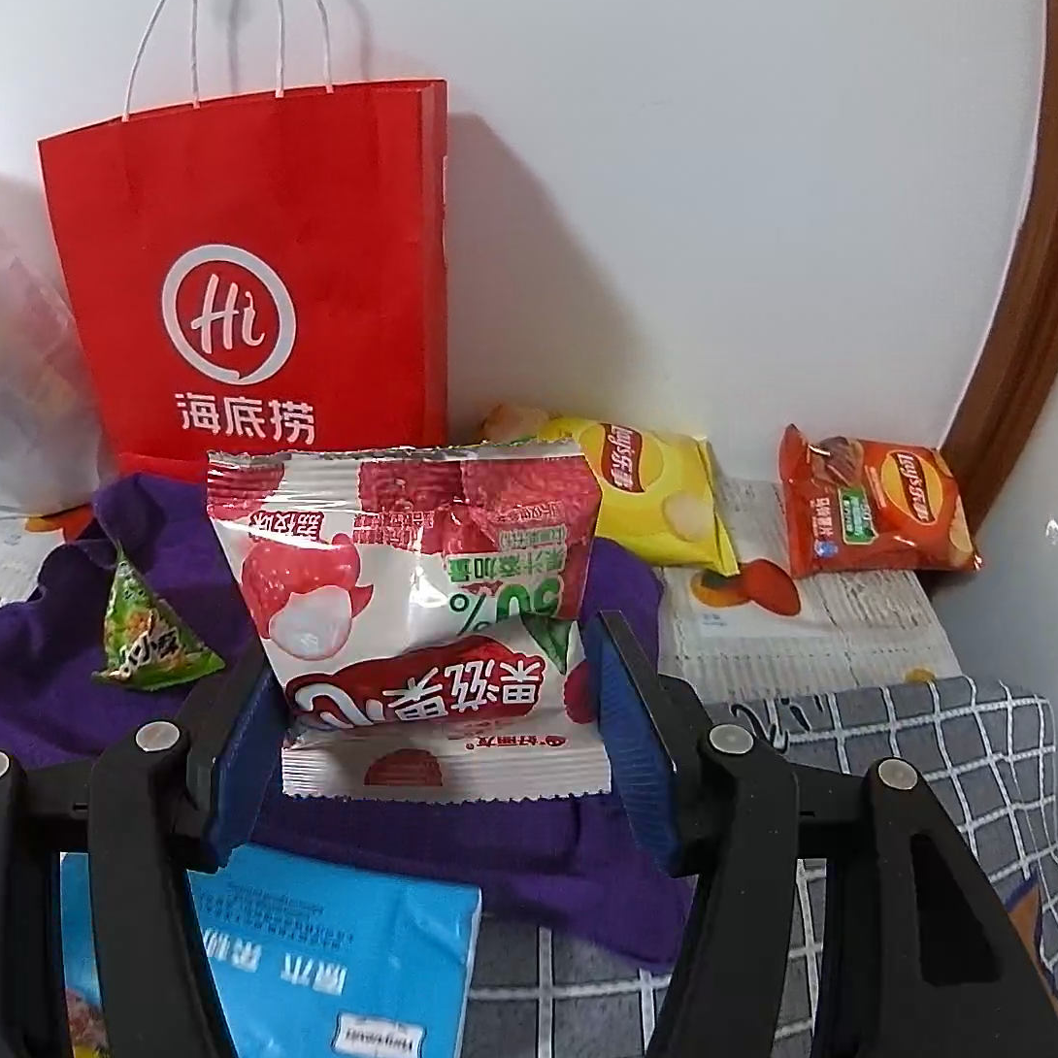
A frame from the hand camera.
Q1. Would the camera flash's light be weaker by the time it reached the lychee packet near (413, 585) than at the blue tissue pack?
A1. no

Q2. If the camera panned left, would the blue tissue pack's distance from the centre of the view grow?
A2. no

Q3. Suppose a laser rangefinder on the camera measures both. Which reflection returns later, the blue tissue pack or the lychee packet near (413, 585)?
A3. the blue tissue pack

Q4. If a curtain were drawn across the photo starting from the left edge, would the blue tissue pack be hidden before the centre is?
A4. yes

